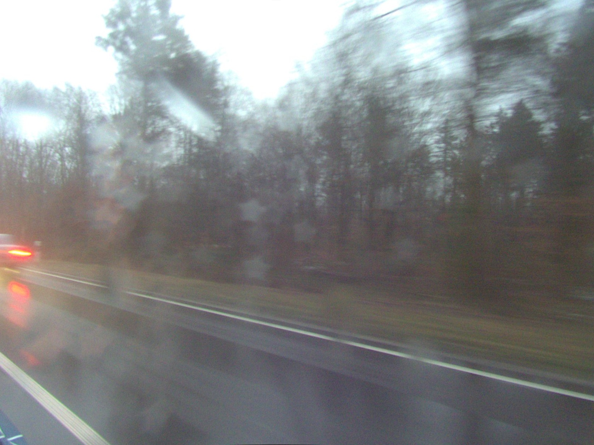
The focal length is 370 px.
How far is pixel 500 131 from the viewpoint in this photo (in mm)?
9570

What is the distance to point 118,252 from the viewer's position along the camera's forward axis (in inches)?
904

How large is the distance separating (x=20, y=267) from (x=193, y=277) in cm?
626

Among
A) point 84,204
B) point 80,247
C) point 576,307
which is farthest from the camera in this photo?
point 84,204

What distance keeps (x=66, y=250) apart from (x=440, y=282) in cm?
2459

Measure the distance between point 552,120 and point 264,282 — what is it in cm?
900

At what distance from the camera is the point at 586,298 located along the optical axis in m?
14.4

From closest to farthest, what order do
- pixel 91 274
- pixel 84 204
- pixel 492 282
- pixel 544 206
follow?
pixel 492 282 → pixel 91 274 → pixel 544 206 → pixel 84 204

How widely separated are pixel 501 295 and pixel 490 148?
12.3 feet

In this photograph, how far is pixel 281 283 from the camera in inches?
500

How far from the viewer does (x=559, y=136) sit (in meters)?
10.3

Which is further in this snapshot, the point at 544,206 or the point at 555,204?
the point at 544,206

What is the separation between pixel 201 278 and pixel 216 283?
1.41 m

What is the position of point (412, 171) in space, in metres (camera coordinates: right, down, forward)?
(3.11, -1.34, 10.24)

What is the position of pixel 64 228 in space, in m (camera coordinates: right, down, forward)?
(-17.13, 0.48, 26.42)

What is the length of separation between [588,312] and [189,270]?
46.0 feet

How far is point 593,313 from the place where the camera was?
11379 millimetres

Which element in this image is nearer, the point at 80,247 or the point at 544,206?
the point at 544,206

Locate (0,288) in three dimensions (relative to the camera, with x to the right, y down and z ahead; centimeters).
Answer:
(-780, 169, 936)

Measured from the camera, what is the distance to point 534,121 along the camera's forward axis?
8.69 metres

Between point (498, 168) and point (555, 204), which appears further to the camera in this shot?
point (555, 204)

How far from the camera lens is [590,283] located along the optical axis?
16.1 metres

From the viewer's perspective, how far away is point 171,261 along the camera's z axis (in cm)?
1712
